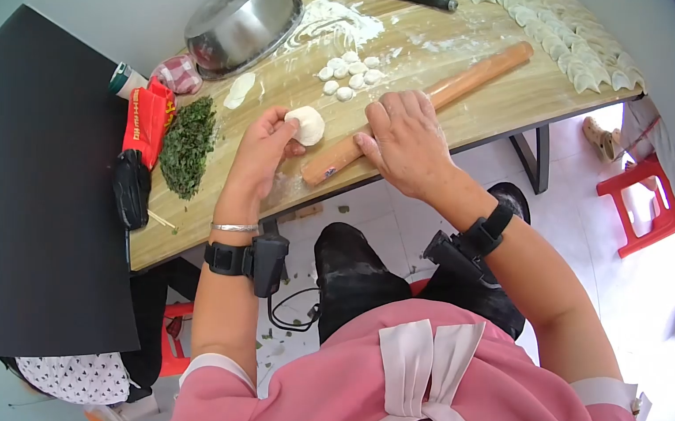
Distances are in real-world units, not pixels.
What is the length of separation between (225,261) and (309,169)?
0.149 metres

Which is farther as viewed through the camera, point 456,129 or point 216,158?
point 216,158

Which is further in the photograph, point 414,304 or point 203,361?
point 414,304

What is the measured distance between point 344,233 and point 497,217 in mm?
512

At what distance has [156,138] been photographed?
465 millimetres

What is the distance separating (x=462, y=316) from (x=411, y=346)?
0.533 ft

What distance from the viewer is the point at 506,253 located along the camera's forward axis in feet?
0.791

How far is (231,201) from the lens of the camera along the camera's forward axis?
29.1 cm

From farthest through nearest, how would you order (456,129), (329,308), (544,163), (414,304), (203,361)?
(544,163)
(329,308)
(414,304)
(456,129)
(203,361)

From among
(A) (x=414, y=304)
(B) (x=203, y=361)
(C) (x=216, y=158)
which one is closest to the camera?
(B) (x=203, y=361)

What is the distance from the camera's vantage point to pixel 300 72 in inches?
16.46

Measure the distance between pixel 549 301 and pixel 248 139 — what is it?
386 millimetres

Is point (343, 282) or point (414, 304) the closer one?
point (414, 304)

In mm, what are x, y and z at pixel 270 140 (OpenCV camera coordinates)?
(-77, -82, 306)

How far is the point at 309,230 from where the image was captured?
111.3 centimetres

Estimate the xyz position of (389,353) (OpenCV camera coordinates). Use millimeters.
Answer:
(50, 133, 227)

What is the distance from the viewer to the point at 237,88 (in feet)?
1.503

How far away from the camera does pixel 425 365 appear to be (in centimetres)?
19.7

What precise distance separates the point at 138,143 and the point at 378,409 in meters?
0.679

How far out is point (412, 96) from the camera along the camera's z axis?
0.956ft

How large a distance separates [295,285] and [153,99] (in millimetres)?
894

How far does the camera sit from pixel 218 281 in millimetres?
287

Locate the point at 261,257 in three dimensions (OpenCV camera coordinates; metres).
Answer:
(-0.085, 0.052, 0.295)
